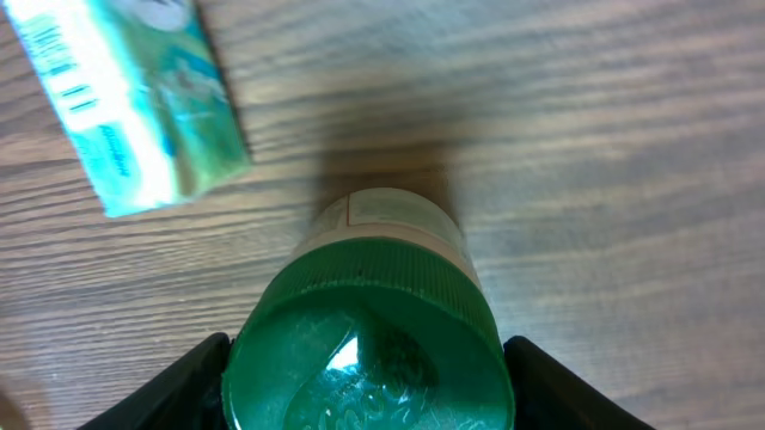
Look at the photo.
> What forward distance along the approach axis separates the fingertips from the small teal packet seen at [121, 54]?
The small teal packet seen at [121, 54]: 3.9 cm.
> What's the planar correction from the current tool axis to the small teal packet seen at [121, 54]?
The gripper should go 6.9 cm to the left and 6.7 cm up.
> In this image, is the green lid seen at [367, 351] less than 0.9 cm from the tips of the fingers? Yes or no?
No
